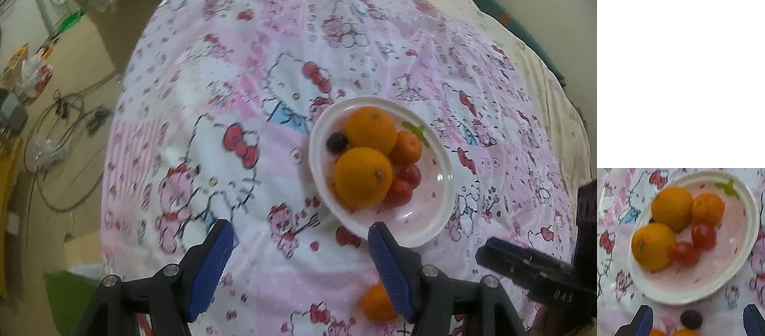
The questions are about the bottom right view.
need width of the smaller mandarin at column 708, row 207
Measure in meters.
Approx. 0.04 m.
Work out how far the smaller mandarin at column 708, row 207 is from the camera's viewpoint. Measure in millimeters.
Approx. 216 mm.
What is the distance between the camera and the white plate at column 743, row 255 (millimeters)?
Approx. 180 mm.
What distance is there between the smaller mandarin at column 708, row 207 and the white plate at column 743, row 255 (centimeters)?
Approx. 8 cm.
